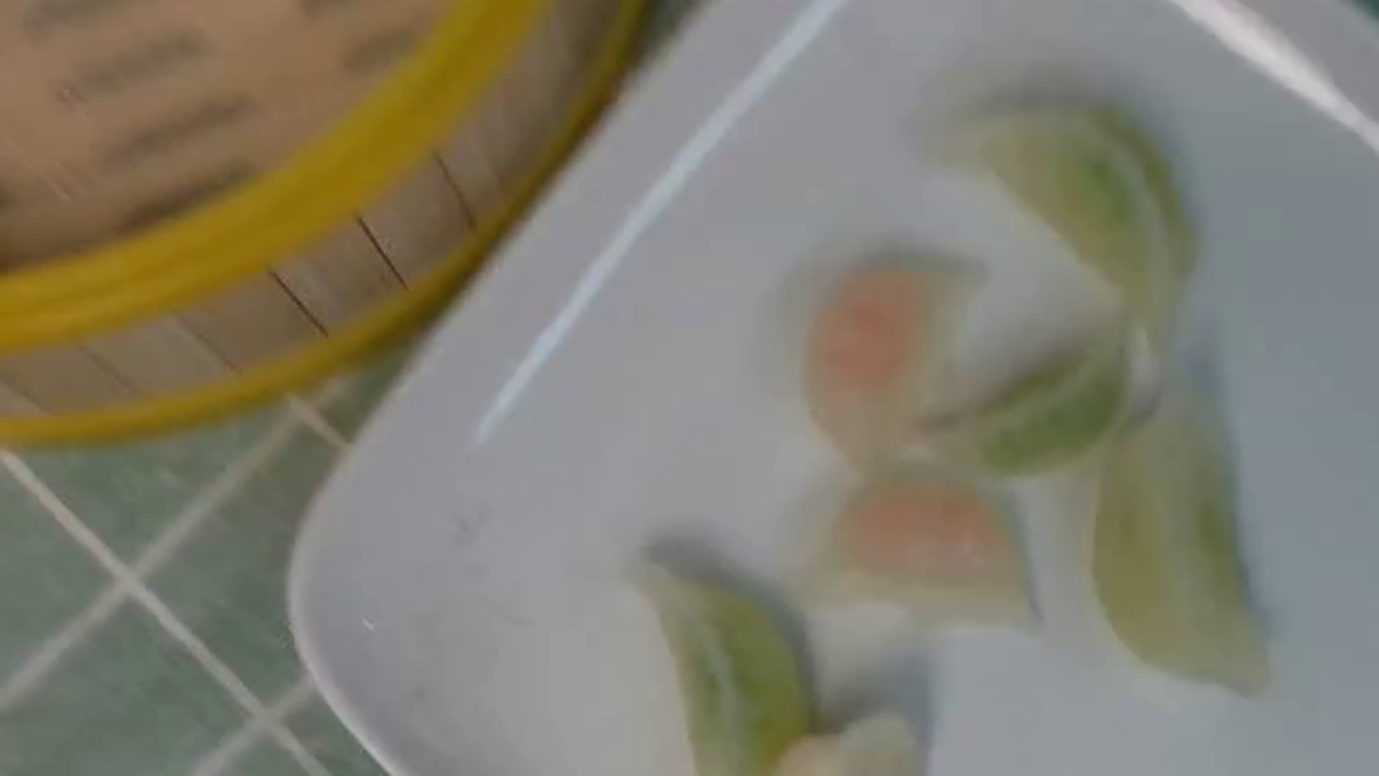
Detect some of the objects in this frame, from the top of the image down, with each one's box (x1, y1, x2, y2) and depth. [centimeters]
1. green dumpling: [942, 100, 1198, 350], 38.2 cm
2. green dumpling: [925, 326, 1134, 478], 38.3 cm
3. green dumpling: [1091, 390, 1270, 695], 37.1 cm

